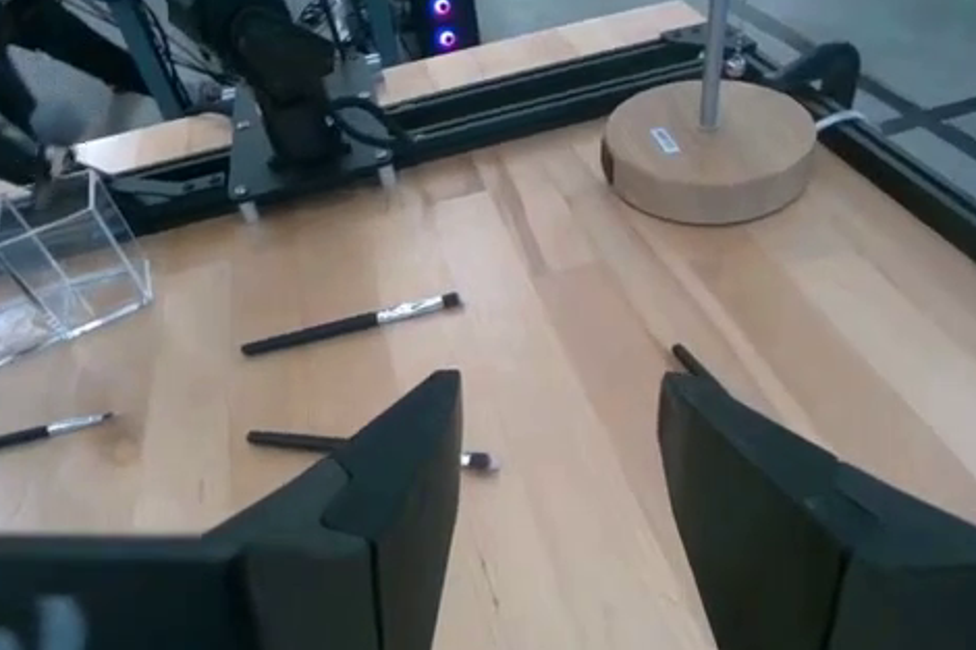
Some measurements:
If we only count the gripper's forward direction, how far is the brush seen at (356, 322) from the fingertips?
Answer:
approx. 28.2 centimeters
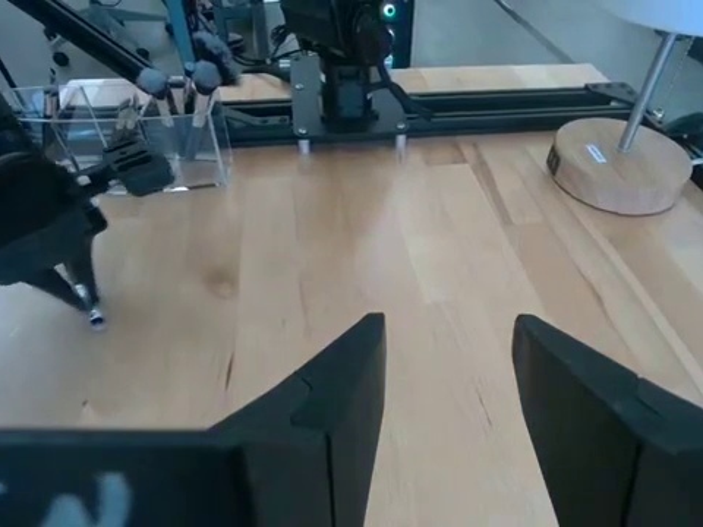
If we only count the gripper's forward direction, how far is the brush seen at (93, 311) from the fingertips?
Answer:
approx. 21.3 centimeters
